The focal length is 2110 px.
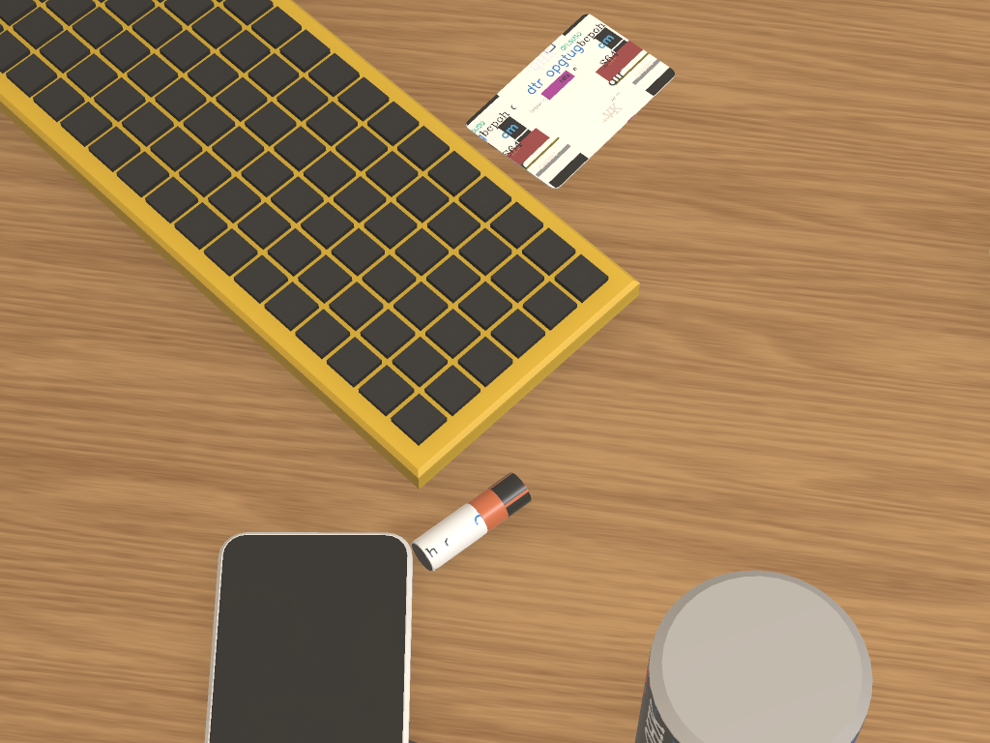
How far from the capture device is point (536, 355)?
0.866 metres

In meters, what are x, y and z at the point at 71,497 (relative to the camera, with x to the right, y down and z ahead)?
(-0.171, 0.051, 0.849)

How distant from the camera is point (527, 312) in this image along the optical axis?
2.876ft

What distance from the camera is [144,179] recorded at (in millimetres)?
906

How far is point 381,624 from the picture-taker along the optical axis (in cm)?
81.2

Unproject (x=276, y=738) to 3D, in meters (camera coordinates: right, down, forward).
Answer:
(-0.082, 0.137, 0.789)

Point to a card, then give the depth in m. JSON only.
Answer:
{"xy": [570, 101], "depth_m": 0.948}

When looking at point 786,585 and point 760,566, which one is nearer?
point 786,585

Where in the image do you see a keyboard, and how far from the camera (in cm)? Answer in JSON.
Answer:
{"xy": [313, 208], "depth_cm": 90.1}

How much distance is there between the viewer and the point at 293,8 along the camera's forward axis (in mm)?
958

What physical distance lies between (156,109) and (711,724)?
1.306 feet

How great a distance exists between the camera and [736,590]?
708 millimetres

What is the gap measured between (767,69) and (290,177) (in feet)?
0.735

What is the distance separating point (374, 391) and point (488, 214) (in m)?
0.098

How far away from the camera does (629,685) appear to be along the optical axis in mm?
809

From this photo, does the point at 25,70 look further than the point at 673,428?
Yes

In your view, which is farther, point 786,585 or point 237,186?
point 237,186

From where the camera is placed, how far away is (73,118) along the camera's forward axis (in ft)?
3.027

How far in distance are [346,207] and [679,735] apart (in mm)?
310
